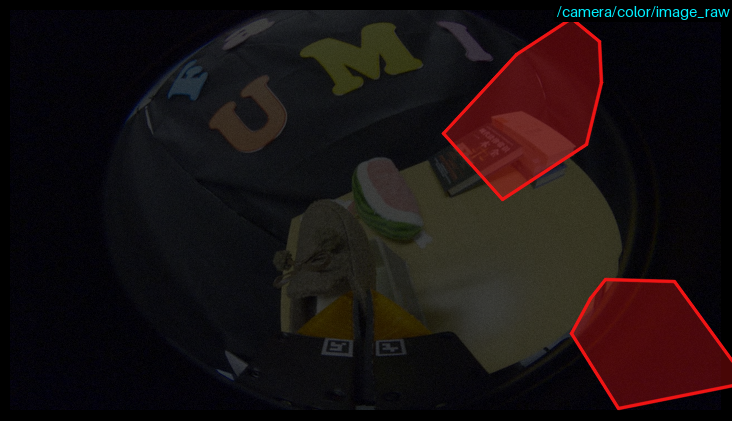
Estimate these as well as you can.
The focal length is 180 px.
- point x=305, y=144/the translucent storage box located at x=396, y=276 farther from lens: Point x=305, y=144
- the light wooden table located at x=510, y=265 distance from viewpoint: 28.0 cm
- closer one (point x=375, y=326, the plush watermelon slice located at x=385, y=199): Point x=375, y=326
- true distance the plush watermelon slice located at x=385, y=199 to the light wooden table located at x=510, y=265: 34.0 cm
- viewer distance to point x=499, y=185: 41.8 cm
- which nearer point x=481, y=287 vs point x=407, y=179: Point x=481, y=287
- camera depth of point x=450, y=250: 38.6 cm
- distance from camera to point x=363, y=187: 44.1 cm
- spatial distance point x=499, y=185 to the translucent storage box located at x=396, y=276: 41.8 cm
